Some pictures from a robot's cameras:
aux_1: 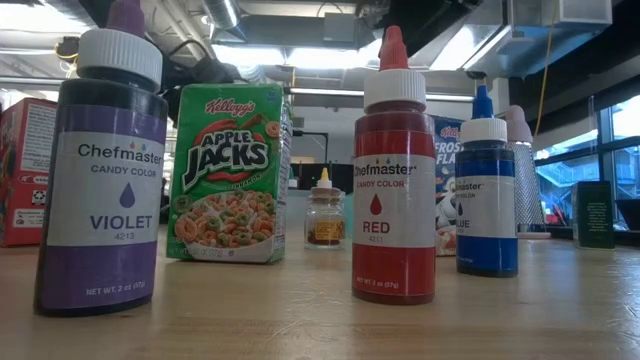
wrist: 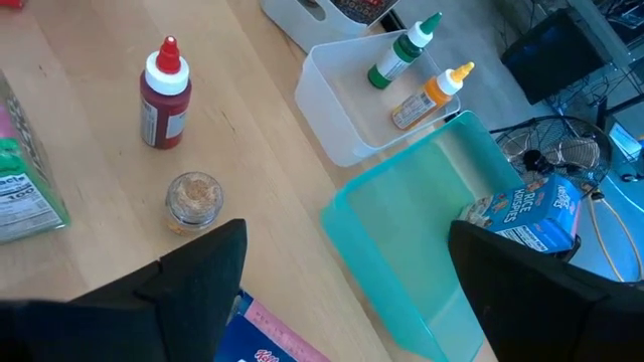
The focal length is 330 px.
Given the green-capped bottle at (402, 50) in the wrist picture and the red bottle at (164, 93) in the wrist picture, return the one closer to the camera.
red bottle
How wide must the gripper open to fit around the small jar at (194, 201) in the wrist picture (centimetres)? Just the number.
4.0
